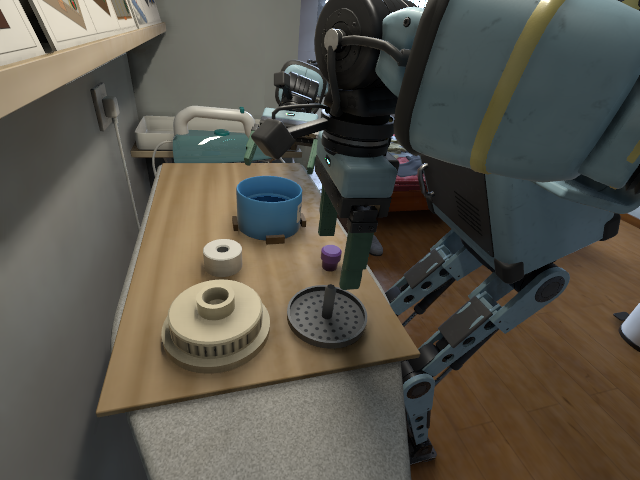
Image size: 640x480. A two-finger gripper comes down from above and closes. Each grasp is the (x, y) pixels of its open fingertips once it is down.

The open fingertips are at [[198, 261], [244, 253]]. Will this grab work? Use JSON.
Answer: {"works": true}

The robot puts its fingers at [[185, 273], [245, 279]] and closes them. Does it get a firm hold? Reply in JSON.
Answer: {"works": false, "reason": "slips"}

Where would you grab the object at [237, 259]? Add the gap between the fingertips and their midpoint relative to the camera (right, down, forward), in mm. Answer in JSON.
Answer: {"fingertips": [[197, 264], [248, 261]], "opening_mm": 75, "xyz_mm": [-147, 35, 518]}

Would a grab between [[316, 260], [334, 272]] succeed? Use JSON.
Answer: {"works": true}

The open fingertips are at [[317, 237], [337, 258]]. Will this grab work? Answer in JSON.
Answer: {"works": false, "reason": "finger_hits_object"}

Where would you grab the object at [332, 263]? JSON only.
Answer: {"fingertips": [[312, 261], [346, 266]]}

